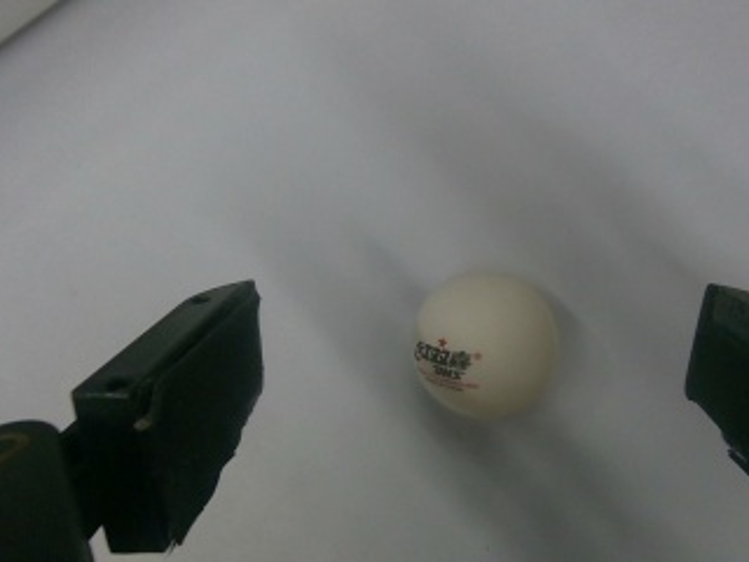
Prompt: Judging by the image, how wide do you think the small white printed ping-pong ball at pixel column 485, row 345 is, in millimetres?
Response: 37

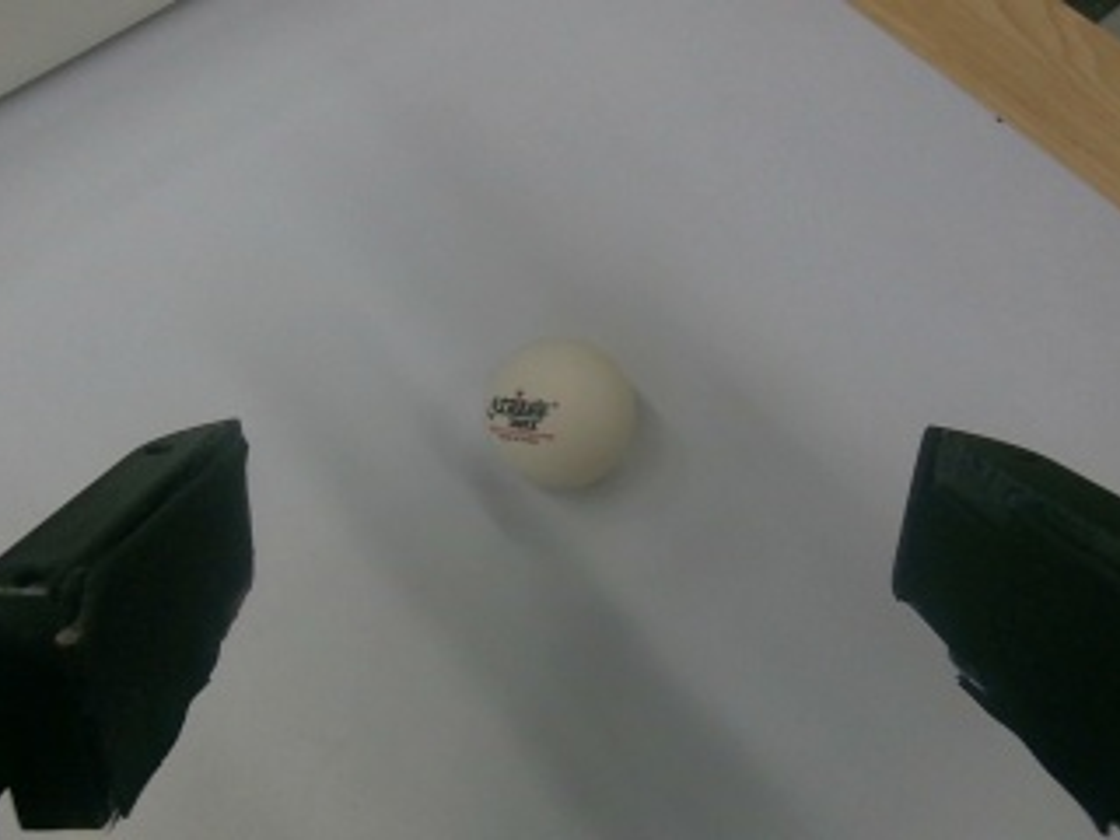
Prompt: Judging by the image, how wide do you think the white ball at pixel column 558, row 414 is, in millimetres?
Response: 40

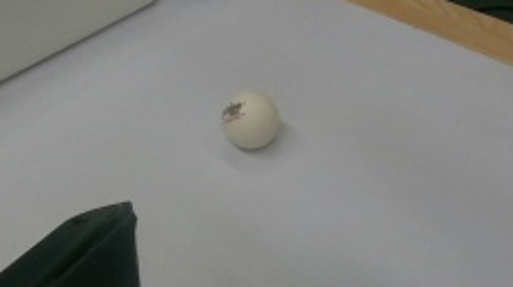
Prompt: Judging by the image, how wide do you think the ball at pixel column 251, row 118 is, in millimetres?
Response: 37

